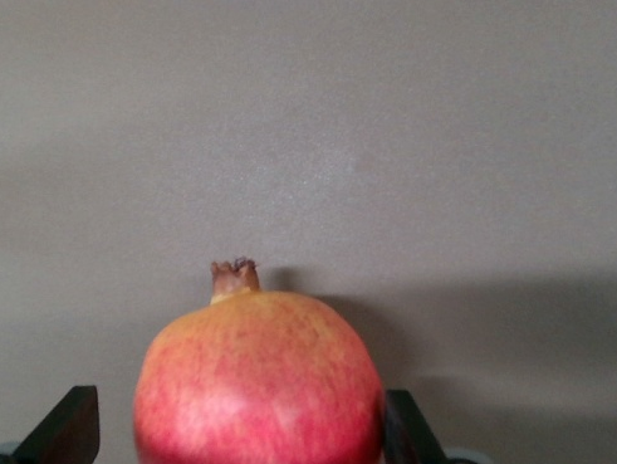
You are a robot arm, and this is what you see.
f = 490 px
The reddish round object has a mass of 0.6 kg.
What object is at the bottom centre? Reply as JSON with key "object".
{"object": "pomegranate"}
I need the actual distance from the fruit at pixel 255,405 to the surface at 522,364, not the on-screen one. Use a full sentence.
The distance of the fruit at pixel 255,405 from the surface at 522,364 is about 4.0 inches.
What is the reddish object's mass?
0.6 kg
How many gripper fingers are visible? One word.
Two
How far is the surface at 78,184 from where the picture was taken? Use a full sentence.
Seen from the camera, the surface at 78,184 lies at a depth of 8.5 inches.
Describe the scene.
A red and yellowish pomegranate with a brown crown sits between two dark gripper fingers at the bottom of the view. Behind it is a plain grey surface with soft shadows on the right.
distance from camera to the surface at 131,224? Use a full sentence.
The surface at 131,224 is at a depth of 8.3 inches.
